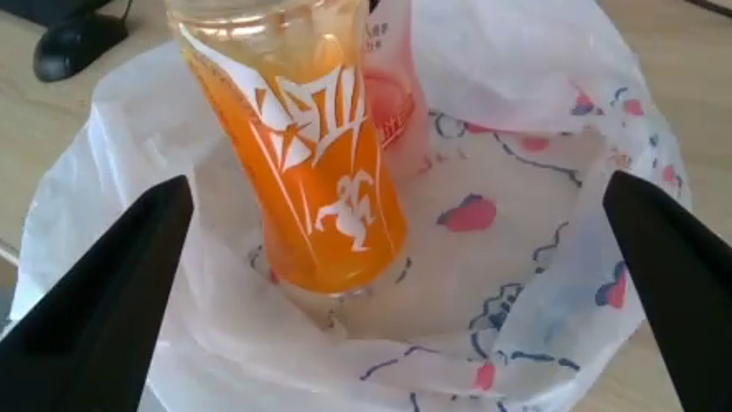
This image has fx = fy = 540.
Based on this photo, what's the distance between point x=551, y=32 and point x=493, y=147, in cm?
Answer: 6.6
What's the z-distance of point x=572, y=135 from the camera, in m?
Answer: 0.280
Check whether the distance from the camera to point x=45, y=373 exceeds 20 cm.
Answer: no
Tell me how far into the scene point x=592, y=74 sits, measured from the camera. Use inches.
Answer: 10.7
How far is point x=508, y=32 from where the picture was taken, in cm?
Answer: 29.0
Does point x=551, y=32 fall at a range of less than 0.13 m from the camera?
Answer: no
